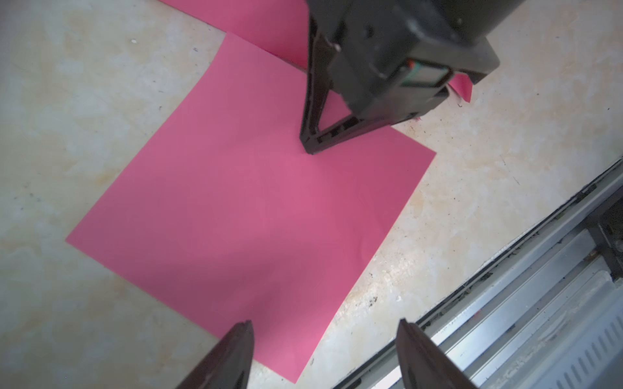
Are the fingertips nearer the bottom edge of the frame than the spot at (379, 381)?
no
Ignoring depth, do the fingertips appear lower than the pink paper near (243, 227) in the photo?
yes
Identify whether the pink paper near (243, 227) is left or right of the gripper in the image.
left
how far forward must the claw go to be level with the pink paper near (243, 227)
approx. 7.7 cm
